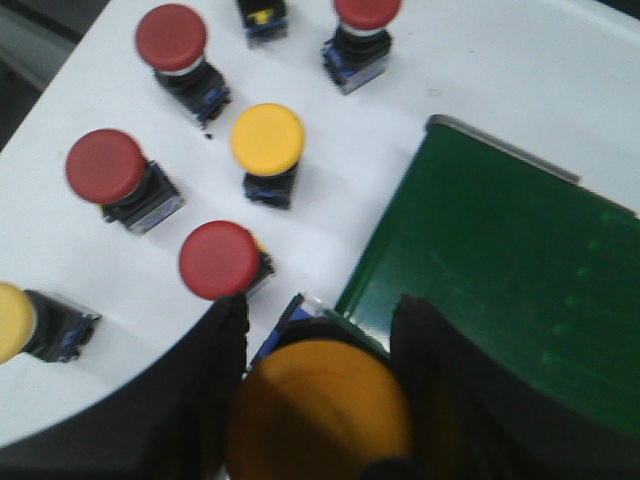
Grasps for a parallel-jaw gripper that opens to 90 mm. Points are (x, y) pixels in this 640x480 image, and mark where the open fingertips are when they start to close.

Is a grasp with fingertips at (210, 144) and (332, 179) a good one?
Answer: Yes

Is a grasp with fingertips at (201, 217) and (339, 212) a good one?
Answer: No

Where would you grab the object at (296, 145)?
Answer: [[220, 170], [325, 146]]

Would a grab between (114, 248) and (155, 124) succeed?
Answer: Yes

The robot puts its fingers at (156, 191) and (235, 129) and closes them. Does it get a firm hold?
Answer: No

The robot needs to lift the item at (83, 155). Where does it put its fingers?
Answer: [[85, 225], [163, 140]]

